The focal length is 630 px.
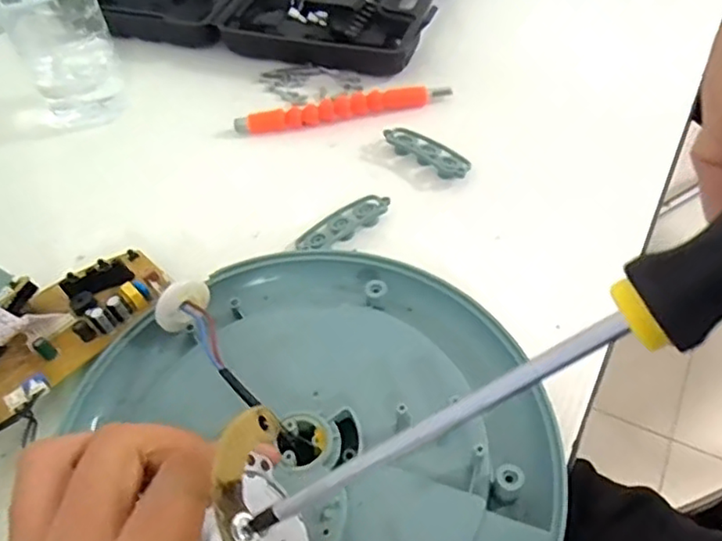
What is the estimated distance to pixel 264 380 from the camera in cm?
33.1

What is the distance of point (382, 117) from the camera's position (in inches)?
19.12

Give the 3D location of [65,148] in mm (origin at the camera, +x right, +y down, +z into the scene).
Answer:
(-228, -94, 486)

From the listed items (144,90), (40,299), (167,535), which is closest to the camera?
(167,535)

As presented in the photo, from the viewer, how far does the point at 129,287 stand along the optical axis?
359mm

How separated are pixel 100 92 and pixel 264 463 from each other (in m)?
0.37

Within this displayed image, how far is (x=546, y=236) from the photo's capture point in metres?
0.40

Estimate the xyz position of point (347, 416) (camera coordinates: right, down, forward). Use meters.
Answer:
(-0.007, 0.072, 0.311)

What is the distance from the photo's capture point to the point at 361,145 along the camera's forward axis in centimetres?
46.9

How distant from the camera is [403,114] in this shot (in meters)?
0.49

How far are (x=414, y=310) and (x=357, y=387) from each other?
0.06 meters

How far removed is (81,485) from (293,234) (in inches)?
9.14

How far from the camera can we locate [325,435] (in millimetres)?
300

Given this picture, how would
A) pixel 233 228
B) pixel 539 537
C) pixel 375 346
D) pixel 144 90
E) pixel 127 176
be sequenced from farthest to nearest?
pixel 144 90
pixel 127 176
pixel 233 228
pixel 375 346
pixel 539 537

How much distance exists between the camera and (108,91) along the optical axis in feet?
1.62

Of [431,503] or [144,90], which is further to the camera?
[144,90]

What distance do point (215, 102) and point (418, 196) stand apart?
0.19m

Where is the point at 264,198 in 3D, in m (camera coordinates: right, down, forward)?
(-0.067, -0.050, 0.437)

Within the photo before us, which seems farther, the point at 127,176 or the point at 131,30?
the point at 131,30

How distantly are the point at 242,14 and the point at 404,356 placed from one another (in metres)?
0.37

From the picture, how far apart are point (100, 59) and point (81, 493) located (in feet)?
1.30

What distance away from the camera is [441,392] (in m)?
0.32

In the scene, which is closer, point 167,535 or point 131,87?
point 167,535
